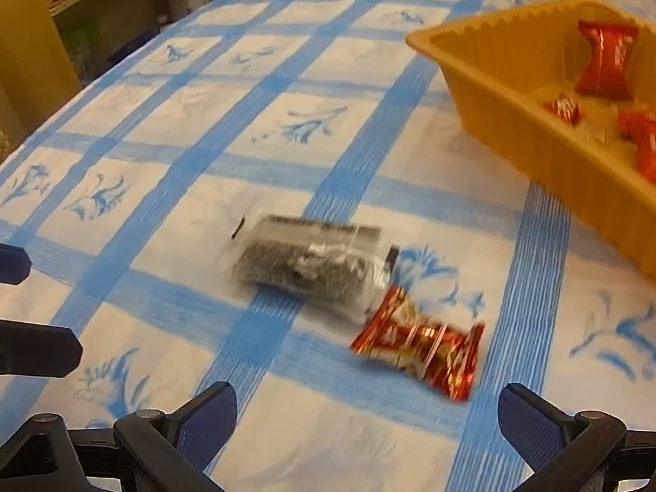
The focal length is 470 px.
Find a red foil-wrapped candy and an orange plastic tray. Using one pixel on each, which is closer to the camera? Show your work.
Red foil-wrapped candy: at (439, 353), depth ~ 19.4 cm
Orange plastic tray: at (501, 63), depth ~ 30.6 cm
Comparison: 19.4 < 30.6
Answer: red foil-wrapped candy
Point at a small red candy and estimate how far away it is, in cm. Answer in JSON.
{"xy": [612, 40], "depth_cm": 29.8}
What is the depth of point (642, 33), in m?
0.29
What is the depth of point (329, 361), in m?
0.21
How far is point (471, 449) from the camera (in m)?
0.18
